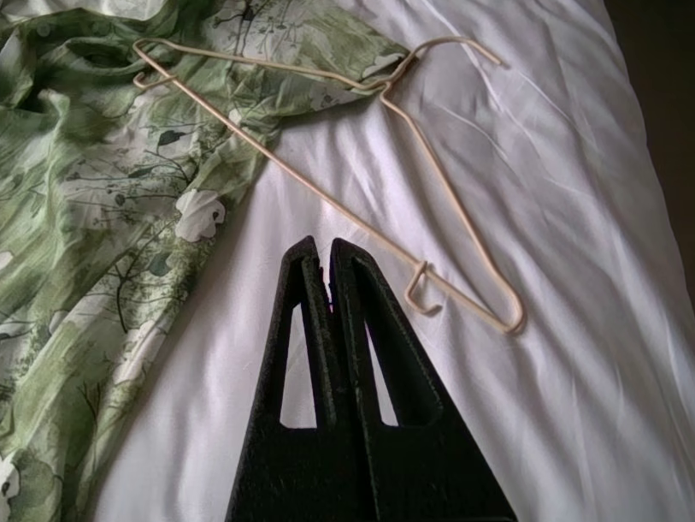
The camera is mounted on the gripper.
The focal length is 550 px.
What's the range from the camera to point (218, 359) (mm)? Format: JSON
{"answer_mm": 337}
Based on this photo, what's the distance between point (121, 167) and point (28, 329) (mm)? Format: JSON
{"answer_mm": 143}
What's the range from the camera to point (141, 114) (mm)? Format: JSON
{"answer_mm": 454}
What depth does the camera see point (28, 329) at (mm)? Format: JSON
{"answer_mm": 345}
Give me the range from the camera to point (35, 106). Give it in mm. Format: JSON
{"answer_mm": 454}
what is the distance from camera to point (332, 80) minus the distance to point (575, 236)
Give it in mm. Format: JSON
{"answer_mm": 80}
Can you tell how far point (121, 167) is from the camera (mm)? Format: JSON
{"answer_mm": 415}
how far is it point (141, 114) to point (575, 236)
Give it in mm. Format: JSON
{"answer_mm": 350}
